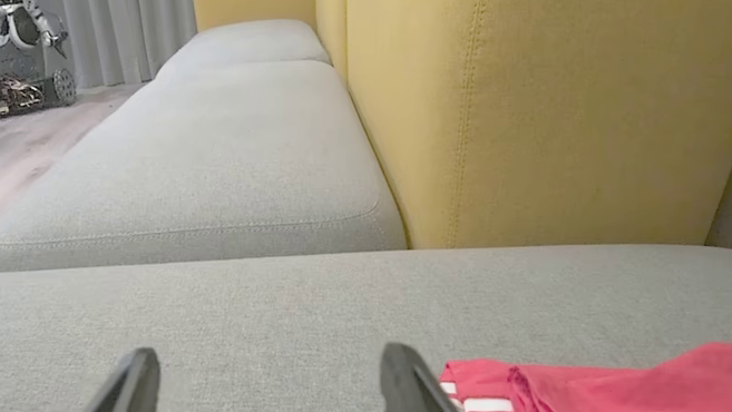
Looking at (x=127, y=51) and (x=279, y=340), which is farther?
(x=127, y=51)

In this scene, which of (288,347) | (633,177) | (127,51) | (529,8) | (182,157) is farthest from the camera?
(127,51)

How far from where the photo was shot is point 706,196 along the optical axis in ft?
2.18

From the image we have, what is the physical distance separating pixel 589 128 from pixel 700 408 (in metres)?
0.38

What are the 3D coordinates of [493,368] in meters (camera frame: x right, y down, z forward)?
(0.070, 0.090, 0.311)

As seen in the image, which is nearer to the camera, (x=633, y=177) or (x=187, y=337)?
(x=187, y=337)

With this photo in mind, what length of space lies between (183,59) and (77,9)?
2186 mm

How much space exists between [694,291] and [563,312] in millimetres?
114

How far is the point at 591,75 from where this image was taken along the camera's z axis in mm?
589

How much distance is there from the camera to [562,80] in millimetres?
588

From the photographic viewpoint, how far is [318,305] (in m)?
0.40

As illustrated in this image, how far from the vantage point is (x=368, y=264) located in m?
0.48

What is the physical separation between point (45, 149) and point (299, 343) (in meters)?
2.43

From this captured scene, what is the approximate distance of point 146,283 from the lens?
447 millimetres

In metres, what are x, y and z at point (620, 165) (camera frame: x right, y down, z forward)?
(0.252, -0.036, 0.627)

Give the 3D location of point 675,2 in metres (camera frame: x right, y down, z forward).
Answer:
(0.268, -0.174, 0.578)

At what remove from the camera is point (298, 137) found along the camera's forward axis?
895mm

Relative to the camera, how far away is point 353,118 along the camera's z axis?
1115 mm

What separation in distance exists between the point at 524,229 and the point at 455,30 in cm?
21.8

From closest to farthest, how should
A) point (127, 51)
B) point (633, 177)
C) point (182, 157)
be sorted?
point (633, 177)
point (182, 157)
point (127, 51)

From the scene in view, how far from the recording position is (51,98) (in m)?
3.17

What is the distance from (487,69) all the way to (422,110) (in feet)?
0.34

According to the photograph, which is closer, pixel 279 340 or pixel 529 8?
pixel 279 340
